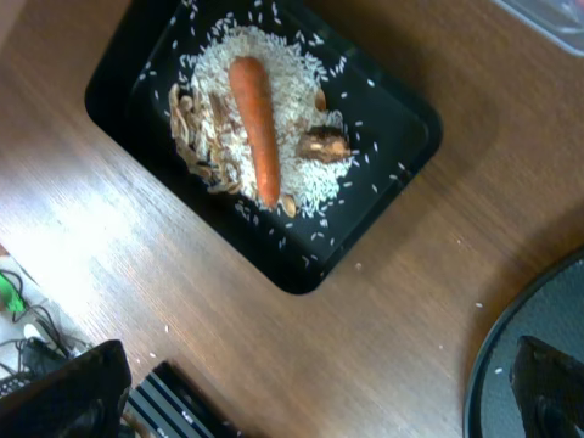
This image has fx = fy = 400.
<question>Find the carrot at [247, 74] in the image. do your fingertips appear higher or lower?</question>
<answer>lower</answer>
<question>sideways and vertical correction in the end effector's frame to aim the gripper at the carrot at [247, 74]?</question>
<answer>6.2 centimetres to the left; 3.8 centimetres up</answer>
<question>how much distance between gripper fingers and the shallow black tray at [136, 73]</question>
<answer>37.1 centimetres</answer>
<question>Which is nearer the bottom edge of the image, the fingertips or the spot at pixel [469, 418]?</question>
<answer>the spot at pixel [469, 418]</answer>
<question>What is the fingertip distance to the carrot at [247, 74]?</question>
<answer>27.6 centimetres</answer>
